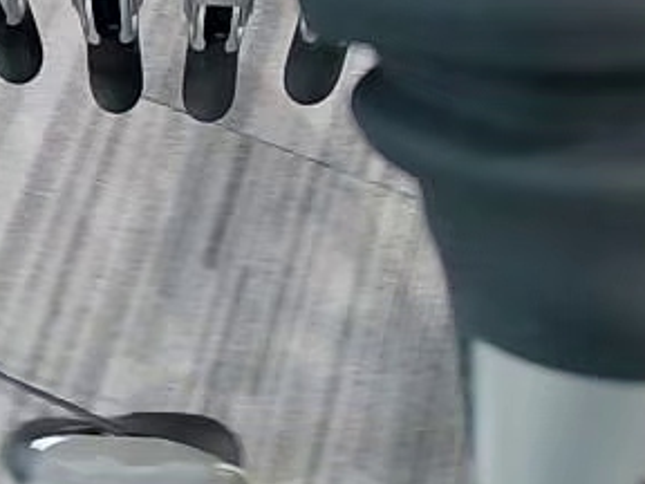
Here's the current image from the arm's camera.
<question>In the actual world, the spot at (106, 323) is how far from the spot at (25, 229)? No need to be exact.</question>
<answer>4 inches</answer>
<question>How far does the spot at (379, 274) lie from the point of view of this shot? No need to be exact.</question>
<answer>23 inches</answer>
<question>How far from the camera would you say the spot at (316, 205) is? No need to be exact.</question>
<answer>23 inches</answer>
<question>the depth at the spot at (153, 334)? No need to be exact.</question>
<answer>20 inches</answer>
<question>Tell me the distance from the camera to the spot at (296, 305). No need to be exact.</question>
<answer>22 inches</answer>
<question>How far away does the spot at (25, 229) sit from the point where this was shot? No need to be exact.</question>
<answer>20 inches</answer>
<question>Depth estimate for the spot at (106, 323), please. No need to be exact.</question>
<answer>20 inches</answer>
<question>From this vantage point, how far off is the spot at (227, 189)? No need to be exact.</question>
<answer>22 inches</answer>
